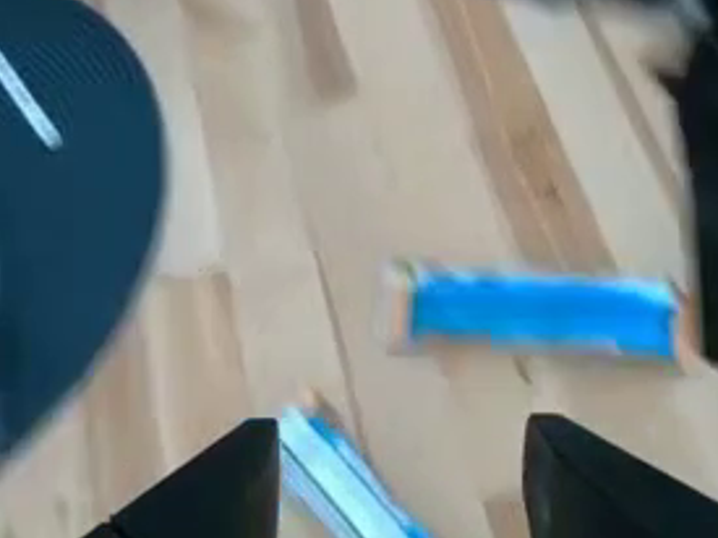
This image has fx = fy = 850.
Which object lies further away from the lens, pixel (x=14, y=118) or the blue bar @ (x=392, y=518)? Pixel (x=14, y=118).
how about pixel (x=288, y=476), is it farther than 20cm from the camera Yes.
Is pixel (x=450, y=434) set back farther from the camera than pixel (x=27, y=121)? No.
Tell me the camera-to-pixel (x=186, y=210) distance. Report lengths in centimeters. 44.2cm.
